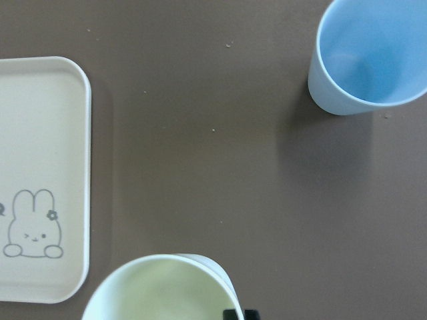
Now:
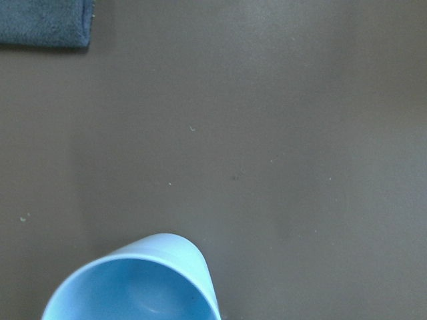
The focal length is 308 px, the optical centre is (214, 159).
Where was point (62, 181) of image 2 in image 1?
[258, 17]
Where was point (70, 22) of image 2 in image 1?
out of view
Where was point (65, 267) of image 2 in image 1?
[261, 81]
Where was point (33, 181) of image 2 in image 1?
[236, 18]
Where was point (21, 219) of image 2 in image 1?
[227, 46]
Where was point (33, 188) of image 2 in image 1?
[236, 24]
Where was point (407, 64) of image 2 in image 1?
out of view
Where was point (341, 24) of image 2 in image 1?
out of view
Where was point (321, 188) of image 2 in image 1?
out of view
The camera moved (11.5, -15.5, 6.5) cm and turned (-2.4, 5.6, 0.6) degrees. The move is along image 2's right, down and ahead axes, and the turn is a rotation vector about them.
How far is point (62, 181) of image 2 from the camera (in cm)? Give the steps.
Match in image 1: (258, 17)
Lens distortion: small
With the camera's turn undone = (258, 17) rotated by (2.4, -5.6, -0.6) degrees = (227, 2)
Shift in y = 2 - 181 = -179 px
Pixels from centre = 2 - 159 = -157 px
Depth = (focal length * move down - pixels from centre * move ahead) / shift = (308 * (-15.5) - (-157) * 6.5) / (-179) = (-4774 - (-1020.5)) / (-179) = -3753.5 / (-179) = 21.0 cm
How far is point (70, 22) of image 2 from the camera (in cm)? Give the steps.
Match in image 1: out of view, so can't triangulate
Estimated depth: about 20.0 cm
